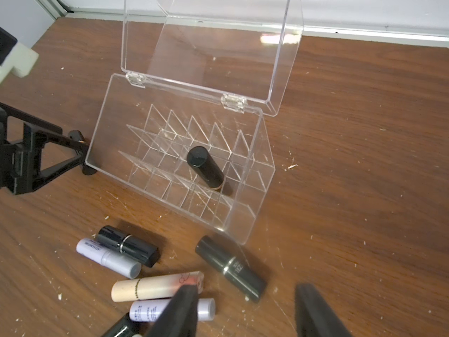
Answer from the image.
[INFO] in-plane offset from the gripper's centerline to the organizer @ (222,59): left by 2.2 cm, up by 5.3 cm
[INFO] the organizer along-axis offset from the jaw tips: 34.4 cm
